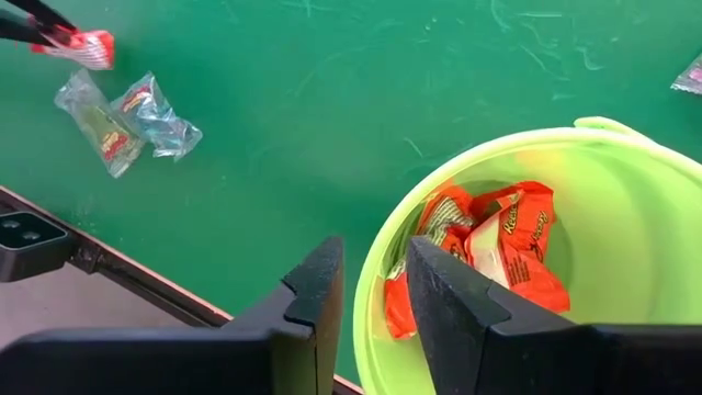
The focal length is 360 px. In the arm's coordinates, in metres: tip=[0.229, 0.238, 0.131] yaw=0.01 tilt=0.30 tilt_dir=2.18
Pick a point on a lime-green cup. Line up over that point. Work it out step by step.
Lime-green cup: at (614, 188)
Spot straight below the gripper: (390, 238)
Offset right in the picture ≈ 0.097 m
Offset up in the picture ≈ 0.016 m
Picture right, in the arm's axes = (cos(yaw), sin(yaw)) = (cos(0.01), sin(0.01)) = (1.000, 0.010)
Picture up, in the arm's axes = (-sin(yaw), cos(yaw)) = (-0.010, 1.000)
Move = offset right × picture right + offset up × picture up = 0.097 × (1.000, 0.010) + 0.016 × (-0.010, 1.000) = (0.097, 0.017) m
New position = tip + move = (0.229, 0.238) + (0.097, 0.017) = (0.326, 0.255) m
Distance to move = √(0.097² + 0.017²) = 0.098 m
Lined up before moving (within 0.02 m)? 0.098 ≥ 0.02, so no
